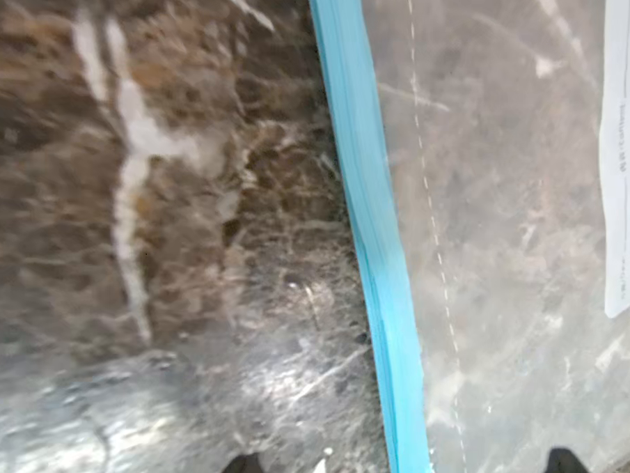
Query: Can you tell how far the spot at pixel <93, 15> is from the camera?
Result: About 10.6 centimeters from the camera.
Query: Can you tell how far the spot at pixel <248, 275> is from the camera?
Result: About 13.0 centimeters from the camera.
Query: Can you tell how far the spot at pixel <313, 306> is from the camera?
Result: About 13.8 centimeters from the camera.
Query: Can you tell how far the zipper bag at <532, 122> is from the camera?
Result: About 14.7 centimeters from the camera.
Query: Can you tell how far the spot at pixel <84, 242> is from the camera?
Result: About 11.7 centimeters from the camera.
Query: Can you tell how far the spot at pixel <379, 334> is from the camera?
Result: About 14.2 centimeters from the camera.
